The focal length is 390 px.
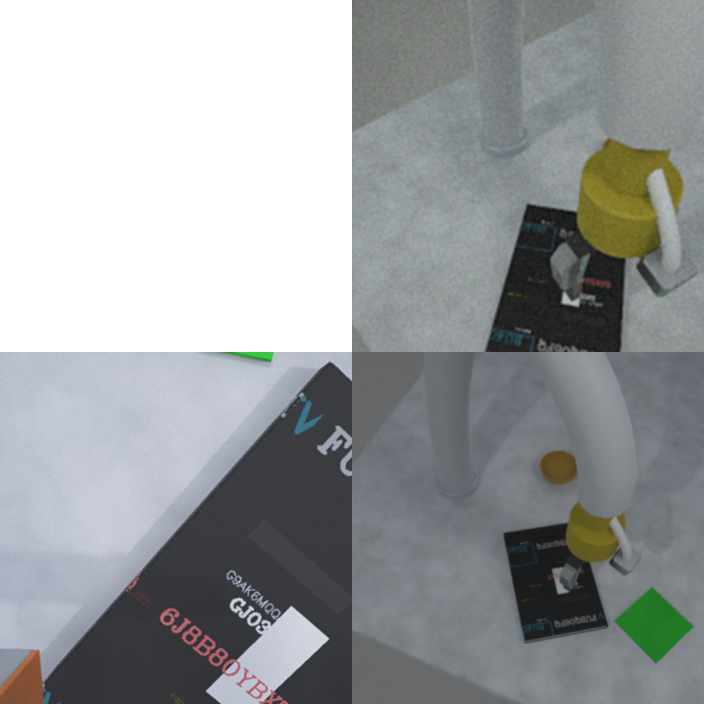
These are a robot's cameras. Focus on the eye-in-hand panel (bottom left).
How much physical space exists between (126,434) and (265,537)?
70mm

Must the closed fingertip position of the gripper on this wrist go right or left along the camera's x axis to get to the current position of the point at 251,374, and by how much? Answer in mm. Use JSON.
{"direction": "right", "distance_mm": 22}

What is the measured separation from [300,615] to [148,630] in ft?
0.20

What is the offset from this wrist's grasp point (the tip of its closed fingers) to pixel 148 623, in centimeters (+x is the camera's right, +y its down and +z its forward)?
(-1.9, 0.0, 5.8)

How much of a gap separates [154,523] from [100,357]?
0.07 meters

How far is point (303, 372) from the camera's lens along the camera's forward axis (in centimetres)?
14.8

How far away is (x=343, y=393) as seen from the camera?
0.14m

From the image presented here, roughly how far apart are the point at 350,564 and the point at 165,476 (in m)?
0.08

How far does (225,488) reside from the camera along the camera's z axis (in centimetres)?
14.5

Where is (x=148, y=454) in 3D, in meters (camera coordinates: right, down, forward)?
(-0.011, -0.030, 0.160)

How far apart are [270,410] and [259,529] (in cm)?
4.8

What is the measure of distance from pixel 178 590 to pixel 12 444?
0.09m

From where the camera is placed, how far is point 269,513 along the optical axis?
0.15 m

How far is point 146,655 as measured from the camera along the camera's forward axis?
16.2 cm

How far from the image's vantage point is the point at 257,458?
0.14 meters

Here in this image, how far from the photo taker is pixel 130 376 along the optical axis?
154mm

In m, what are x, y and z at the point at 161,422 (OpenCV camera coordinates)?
(-0.006, -0.043, 0.157)

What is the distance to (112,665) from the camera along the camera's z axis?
0.538 ft

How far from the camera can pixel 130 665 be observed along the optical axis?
0.536 feet

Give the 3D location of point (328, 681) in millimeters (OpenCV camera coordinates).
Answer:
(63, 63, 157)
